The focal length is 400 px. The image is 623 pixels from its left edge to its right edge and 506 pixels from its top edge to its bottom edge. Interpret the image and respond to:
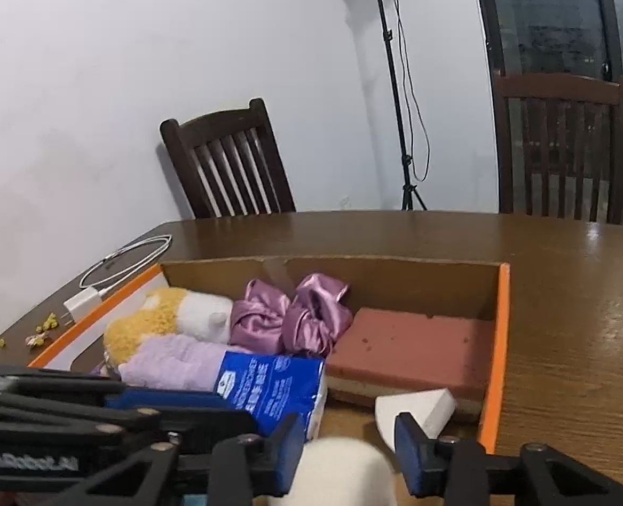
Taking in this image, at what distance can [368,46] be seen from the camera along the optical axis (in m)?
1.702

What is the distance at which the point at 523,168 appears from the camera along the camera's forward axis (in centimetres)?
109.4

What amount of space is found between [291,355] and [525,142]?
3.704 ft

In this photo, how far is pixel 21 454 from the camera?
3.37 inches

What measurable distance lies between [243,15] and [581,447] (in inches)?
52.65

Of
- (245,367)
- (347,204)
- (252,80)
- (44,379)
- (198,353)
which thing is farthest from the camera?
(347,204)

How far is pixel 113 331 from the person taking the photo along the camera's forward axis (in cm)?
30.3

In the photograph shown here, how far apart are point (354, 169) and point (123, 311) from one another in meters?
1.551

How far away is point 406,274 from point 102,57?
2.769 ft

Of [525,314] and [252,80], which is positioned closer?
[525,314]

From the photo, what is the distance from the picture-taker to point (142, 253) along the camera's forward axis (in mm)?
717

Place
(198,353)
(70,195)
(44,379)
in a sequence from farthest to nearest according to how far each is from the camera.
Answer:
(70,195)
(198,353)
(44,379)

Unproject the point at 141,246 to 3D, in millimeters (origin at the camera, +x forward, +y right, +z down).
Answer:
(769, -349, -25)

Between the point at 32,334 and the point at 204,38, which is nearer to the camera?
the point at 32,334

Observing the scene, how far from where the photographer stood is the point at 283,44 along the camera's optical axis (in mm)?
1291

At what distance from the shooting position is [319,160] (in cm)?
152.8

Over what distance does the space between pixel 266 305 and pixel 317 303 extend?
5.0 cm

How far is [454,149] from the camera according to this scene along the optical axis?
68.31 inches

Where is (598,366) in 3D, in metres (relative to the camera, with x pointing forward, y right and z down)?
(0.221, 0.204, 0.072)

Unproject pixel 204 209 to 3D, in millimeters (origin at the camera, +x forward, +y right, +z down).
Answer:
(915, -252, -108)

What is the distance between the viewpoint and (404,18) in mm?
1558

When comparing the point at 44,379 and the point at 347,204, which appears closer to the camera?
the point at 44,379

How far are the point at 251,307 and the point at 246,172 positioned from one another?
844 millimetres
